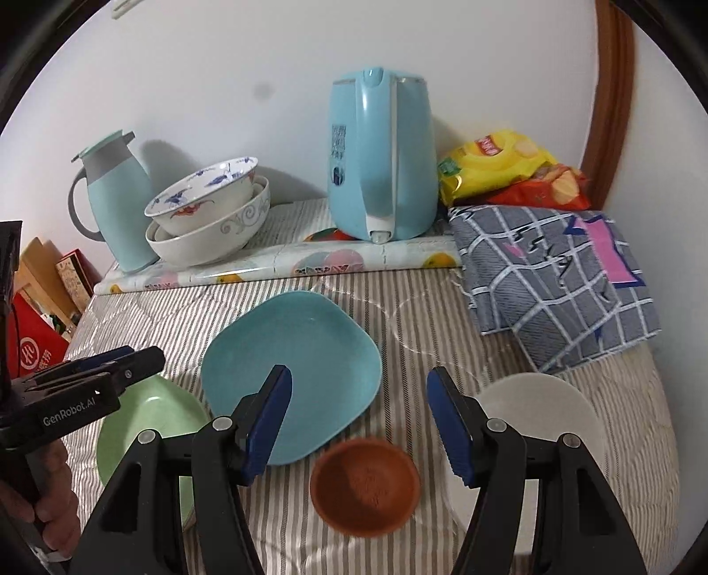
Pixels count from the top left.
From this vantage point, how far off is the blue plate at (317,361)?
Answer: Somewhere near 23.2 centimetres.
Depth difference? the kettle at (380,155) vs. the small brown bowl at (364,486).
Answer: Around 3.5 centimetres deeper.
Of the striped cloth at (420,310) and the white plate at (540,407), which has the smaller depth?
Answer: I'd say the white plate.
how far away is the surface at (292,359) from the camera in this shot
Answer: Depth: 23.6 centimetres.
Compared with the surface at (479,378), is the surface at (446,512) closer to the camera? True or false?
Answer: True.
Which lies at the greater depth: the surface at (547,343) or the surface at (352,131)?
Answer: The surface at (352,131) is the farther one.
In three-dimensional space, how far apart are the small brown bowl at (364,486) and the blue plate at (317,361)?
Answer: It comes to 11.3 centimetres.
